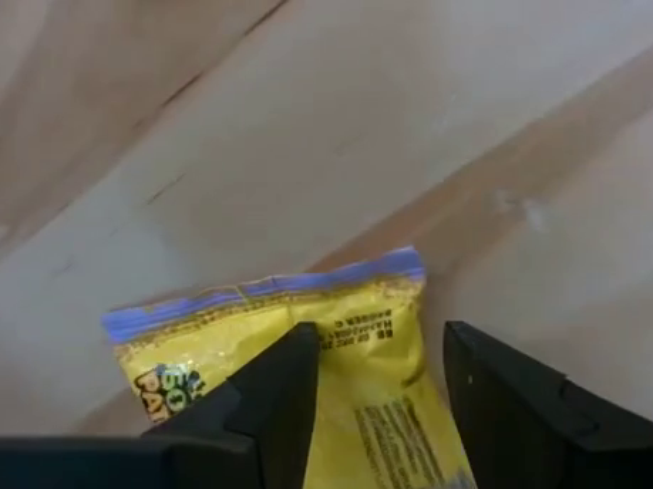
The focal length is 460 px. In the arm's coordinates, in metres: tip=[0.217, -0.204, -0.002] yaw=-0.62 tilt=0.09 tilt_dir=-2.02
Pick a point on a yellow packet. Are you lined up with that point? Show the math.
Yellow packet: at (362, 378)
Where the gripper would land: (382, 340)
Error right in the image ≈ -0.005 m
Error up in the image ≈ -0.010 m
Image right, in the arm's axes = (cos(yaw), sin(yaw)) = (cos(-0.62), sin(-0.62)) = (0.814, -0.581)
Image up, in the arm's axes = (-sin(yaw), cos(yaw)) = (0.581, 0.814)
Move = error right · image right + error up · image up = -0.005 · (0.814, -0.581) + (-0.010) · (0.581, 0.814) = (-0.010, -0.005) m
Target = tip + move = (0.217, -0.204) + (-0.010, -0.005) = (0.207, -0.209) m
Distance to move = √((-0.010)² + (-0.005)²) = 0.011 m
Lined up (within 0.02 m)? 0.011 < 0.02, so yes
